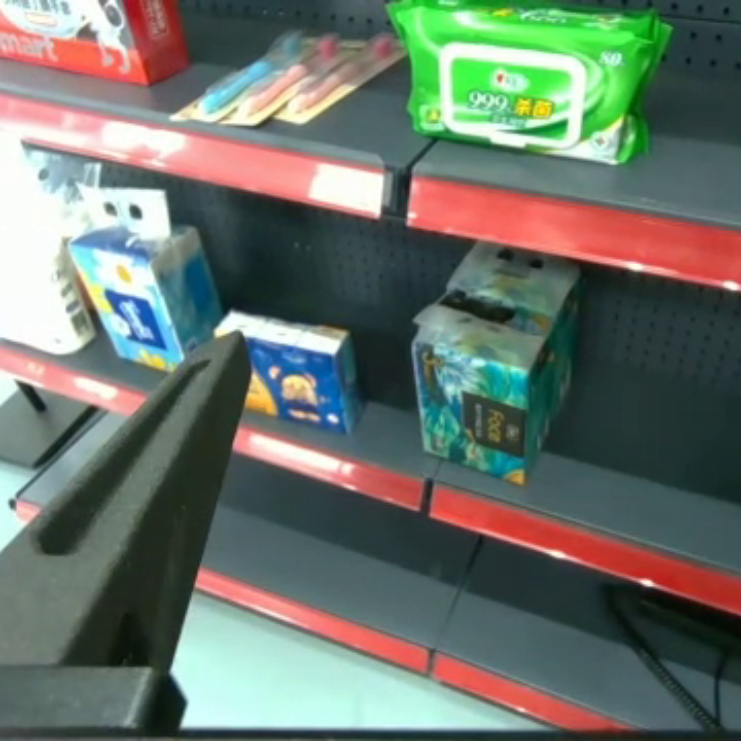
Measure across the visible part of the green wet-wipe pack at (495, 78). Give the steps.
Physical size ~ 17.8 cm
Edges: (412, 73), (642, 88)
Size in pixels = sqrt((642 - 412)**2 + (88 - 73)**2) = 230 px
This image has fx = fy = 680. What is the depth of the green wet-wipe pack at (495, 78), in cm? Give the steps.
Depth = focal length * physical size / size in pixels = 680 * 17.8 / 230 = 52.6 cm
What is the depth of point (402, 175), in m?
0.534
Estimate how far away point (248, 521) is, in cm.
113.1
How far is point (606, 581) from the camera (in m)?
1.068
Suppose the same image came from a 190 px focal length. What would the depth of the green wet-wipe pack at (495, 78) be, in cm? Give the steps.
Depth = focal length * physical size / size in pixels = 190 * 17.8 / 230 = 14.7 cm
